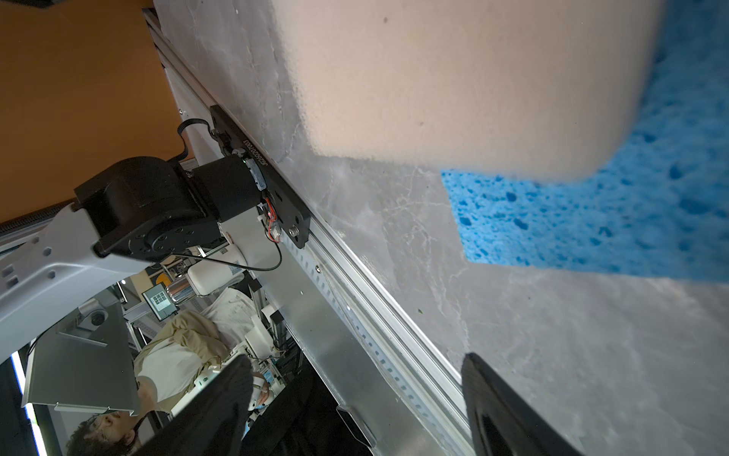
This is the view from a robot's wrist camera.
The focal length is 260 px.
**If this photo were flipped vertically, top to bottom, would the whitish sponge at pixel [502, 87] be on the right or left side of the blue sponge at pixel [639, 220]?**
left

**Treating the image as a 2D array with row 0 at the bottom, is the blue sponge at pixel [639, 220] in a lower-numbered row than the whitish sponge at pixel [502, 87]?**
yes

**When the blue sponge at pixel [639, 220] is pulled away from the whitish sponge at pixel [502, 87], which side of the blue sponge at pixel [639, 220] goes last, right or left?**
left

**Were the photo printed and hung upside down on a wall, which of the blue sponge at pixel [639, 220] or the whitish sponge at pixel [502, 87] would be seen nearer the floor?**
the whitish sponge

